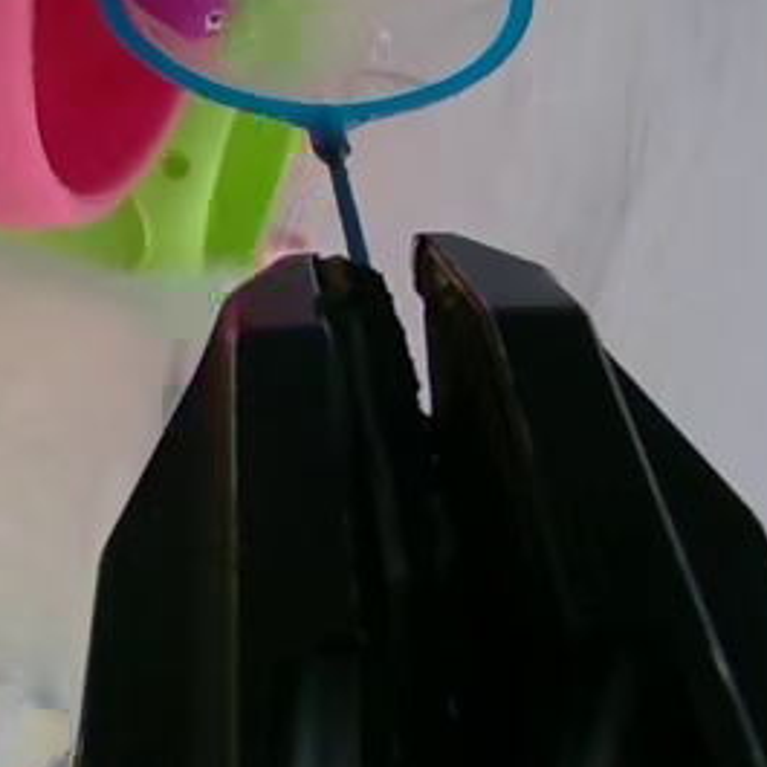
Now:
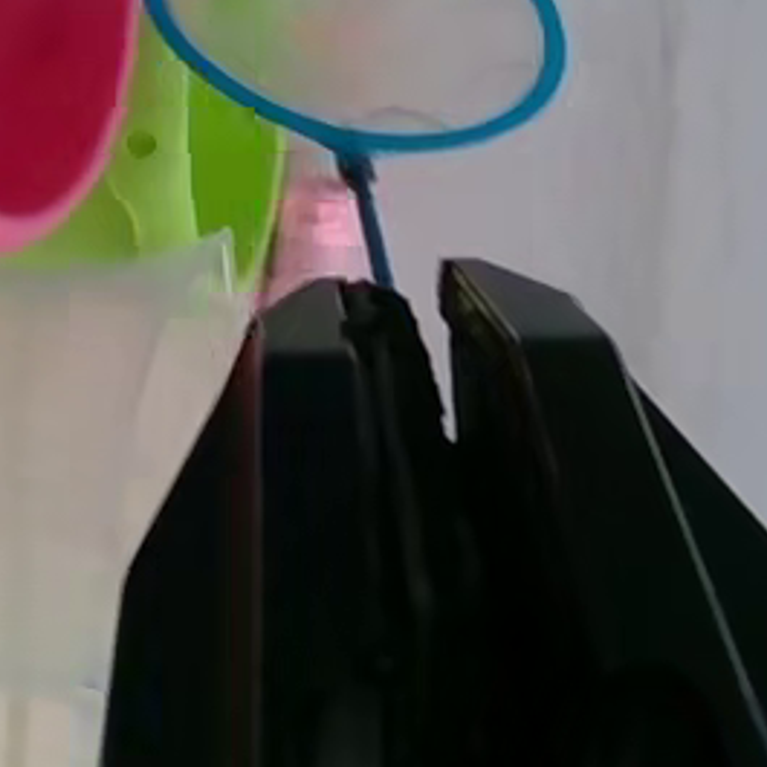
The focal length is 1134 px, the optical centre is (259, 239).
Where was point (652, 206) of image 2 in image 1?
hidden
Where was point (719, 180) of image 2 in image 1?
[660, 366]
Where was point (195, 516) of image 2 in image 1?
on the gripper
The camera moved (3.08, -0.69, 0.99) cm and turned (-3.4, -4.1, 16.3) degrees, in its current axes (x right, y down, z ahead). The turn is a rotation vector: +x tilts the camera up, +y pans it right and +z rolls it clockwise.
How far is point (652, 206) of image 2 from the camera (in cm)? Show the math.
Match in image 1: hidden, so can't triangulate
Estimated depth ≈ 70.6 cm
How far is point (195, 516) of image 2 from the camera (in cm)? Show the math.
Match in image 1: it moves with the camera, so can't triangulate
Estimated depth ≈ 6.7 cm
